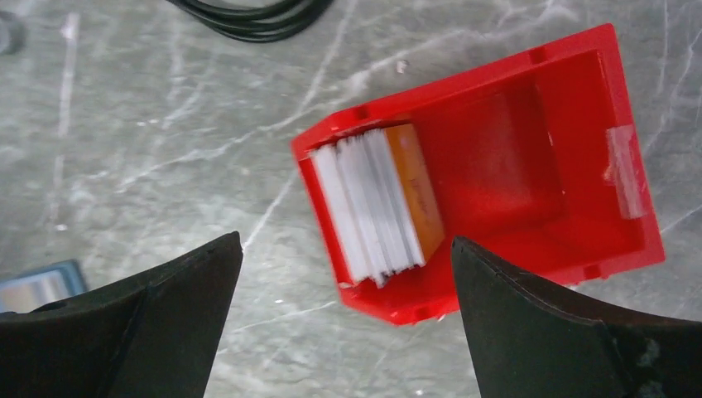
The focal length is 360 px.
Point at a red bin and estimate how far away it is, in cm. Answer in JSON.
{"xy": [522, 122], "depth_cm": 24.6}
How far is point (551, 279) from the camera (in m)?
0.184
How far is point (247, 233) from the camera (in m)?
0.286
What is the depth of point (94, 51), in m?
0.282
